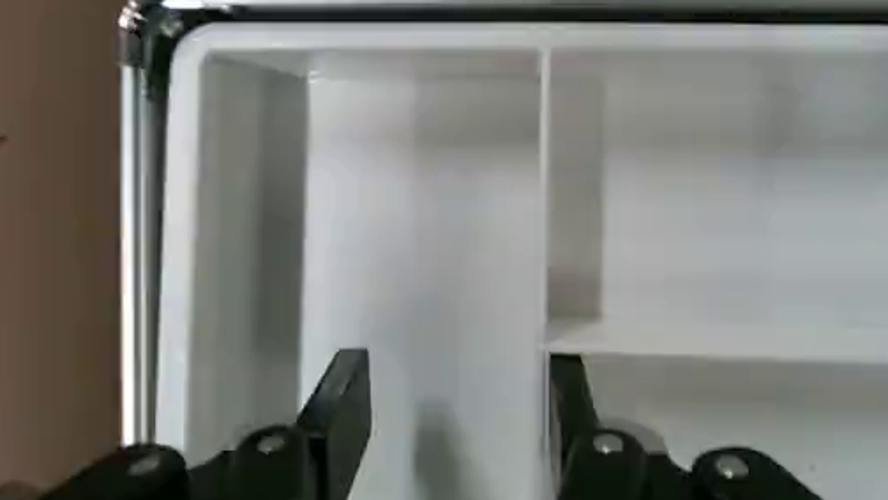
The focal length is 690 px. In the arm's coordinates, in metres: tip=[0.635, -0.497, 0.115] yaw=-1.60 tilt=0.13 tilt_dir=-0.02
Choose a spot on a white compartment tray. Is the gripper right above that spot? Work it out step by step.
White compartment tray: pixel (786, 228)
Going straight down, the gripper lands at: (468, 352)
Gap right in the picture ≈ 0.083 m
Gap up in the picture ≈ 0.032 m
Picture right, in the arm's axes = (cos(yaw), sin(yaw)) = (cos(-1.60), sin(-1.60)) = (-0.029, -1.000)
Picture up, in the arm's axes = (-sin(yaw), cos(yaw)) = (1.000, -0.029)
Move = gap right × picture right + gap up × picture up = 0.083 × (-0.029, -1.000) + 0.032 × (1.000, -0.029) = (0.030, -0.084) m
New position = tip + move = (0.635, -0.497) + (0.030, -0.084) = (0.665, -0.581) m
Distance to move = √(0.030² + (-0.084)²) = 0.089 m
Lined up (within 0.02 m)? 0.089 ≥ 0.02, so no
